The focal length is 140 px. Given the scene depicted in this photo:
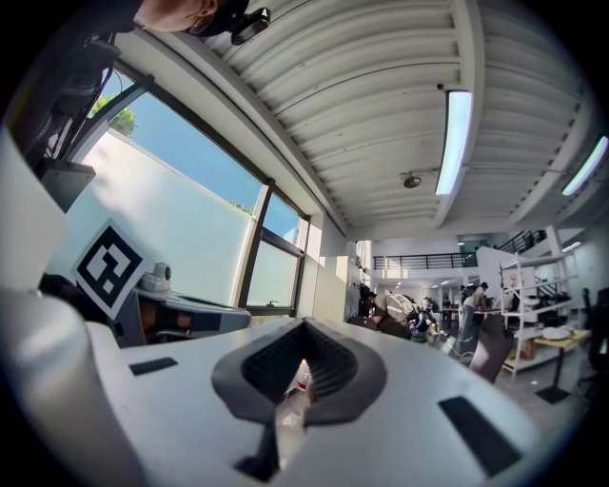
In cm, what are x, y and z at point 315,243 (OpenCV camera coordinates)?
(14.1, -3.5, 210.6)

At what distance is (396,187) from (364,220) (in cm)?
100.6

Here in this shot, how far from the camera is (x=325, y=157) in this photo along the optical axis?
1.545m

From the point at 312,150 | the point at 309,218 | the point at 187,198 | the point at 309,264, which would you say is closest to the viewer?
the point at 187,198

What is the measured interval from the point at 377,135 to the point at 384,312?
201.5 cm

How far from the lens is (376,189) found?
1.898 metres

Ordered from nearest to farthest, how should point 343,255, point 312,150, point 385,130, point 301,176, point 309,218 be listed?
point 385,130 → point 312,150 → point 301,176 → point 309,218 → point 343,255

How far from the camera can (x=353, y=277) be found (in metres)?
1.939

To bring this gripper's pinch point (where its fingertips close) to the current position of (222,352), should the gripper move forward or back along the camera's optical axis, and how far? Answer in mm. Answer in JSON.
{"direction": "back", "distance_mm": 51}

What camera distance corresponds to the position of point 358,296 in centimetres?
214.4

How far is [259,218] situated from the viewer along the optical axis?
1415 millimetres

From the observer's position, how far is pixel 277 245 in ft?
5.503

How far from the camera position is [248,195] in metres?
1.438

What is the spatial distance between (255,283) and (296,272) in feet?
2.287

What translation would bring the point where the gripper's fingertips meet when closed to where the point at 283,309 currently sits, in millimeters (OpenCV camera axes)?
(-277, 749, 1586)

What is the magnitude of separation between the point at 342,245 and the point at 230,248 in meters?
2.174

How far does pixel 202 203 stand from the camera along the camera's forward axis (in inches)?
40.12

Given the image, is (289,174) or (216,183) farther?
(289,174)

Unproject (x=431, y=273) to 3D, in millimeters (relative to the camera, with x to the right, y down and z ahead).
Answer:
(3691, 824, 3387)

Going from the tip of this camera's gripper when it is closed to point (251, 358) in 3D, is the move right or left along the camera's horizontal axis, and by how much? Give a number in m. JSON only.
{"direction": "left", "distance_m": 0.019}

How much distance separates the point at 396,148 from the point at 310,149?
3.142ft

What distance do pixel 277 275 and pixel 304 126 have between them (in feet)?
5.535

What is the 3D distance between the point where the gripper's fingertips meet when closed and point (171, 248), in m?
1.199

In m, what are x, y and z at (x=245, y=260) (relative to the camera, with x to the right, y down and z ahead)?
(-0.578, 0.140, 1.300)

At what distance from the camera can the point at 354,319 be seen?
131.5 cm

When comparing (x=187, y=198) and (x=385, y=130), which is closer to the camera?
(x=187, y=198)

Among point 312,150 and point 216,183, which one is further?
point 312,150
